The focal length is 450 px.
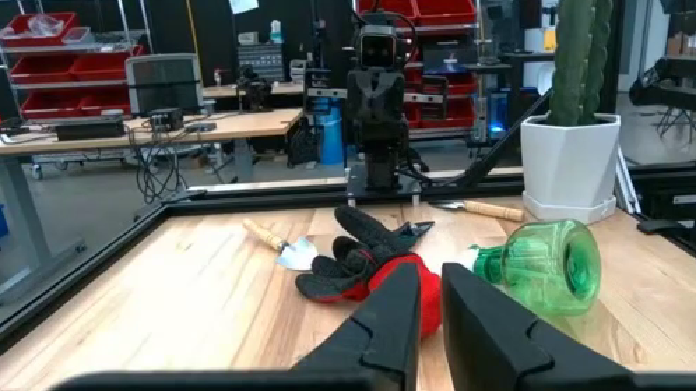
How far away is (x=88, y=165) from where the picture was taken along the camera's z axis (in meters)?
5.17

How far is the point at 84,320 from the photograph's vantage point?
0.50 metres

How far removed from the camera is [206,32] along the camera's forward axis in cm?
492.3

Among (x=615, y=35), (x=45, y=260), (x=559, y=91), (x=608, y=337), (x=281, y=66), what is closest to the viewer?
(x=608, y=337)

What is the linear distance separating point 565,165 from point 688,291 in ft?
0.72

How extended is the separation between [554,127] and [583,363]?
0.59 m

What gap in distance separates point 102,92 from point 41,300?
4.88 m

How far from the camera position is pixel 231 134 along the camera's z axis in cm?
207.7

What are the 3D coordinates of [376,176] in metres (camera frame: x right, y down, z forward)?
(0.049, -0.031, 0.756)

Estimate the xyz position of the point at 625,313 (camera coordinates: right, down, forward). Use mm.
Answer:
(264, 113, 403)

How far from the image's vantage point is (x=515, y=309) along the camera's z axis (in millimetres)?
75

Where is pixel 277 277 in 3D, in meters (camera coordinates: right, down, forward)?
(-0.083, 0.098, 0.547)

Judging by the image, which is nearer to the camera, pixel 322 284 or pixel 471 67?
pixel 322 284

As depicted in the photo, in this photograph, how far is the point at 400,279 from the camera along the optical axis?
92mm

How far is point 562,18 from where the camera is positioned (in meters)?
0.59

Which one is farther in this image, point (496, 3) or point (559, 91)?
point (496, 3)

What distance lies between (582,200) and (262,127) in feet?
5.66

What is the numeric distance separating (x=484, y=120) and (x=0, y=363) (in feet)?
14.53

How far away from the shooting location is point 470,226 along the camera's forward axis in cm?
63.9

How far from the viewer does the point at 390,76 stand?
1.864ft

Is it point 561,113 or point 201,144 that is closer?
point 561,113

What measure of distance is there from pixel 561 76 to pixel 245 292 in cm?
49.9

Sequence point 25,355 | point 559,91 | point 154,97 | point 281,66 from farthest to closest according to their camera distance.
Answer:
point 281,66, point 154,97, point 559,91, point 25,355
